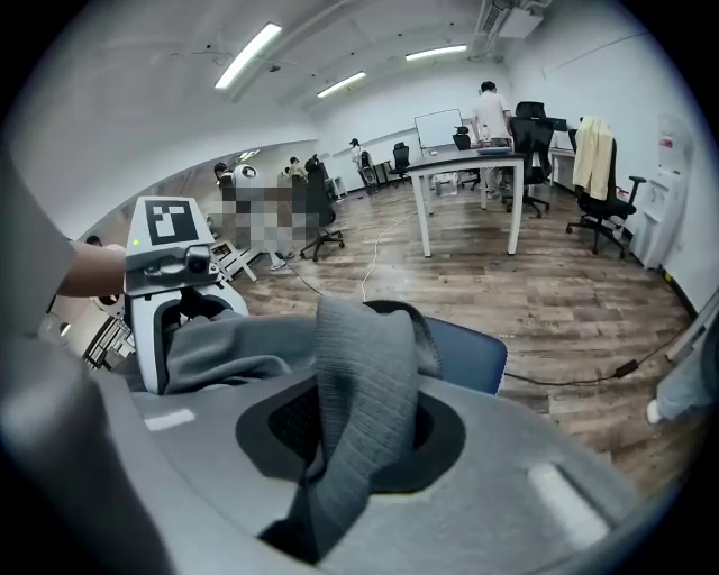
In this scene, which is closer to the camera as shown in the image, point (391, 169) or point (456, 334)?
point (456, 334)

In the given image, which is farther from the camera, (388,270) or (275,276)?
(275,276)

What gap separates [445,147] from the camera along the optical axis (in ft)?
11.146

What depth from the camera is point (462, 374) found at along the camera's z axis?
32.8 cm

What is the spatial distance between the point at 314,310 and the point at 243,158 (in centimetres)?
689.5

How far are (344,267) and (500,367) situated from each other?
152.6 cm

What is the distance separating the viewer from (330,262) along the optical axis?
1904mm

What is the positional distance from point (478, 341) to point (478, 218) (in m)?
1.901

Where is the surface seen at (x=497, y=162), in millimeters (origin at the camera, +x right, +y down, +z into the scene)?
(856, -739, 724)

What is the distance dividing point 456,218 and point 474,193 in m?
1.129

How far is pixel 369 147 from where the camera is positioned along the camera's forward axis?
413.9 centimetres

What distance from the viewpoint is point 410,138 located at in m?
3.604

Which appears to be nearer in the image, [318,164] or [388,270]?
[388,270]

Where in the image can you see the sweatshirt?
(365,375)

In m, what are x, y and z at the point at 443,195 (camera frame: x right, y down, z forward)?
(1.489, -1.506, 2.556)

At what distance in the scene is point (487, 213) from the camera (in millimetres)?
1664

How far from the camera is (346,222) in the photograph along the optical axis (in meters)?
2.875

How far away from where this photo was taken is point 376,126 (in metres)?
3.638
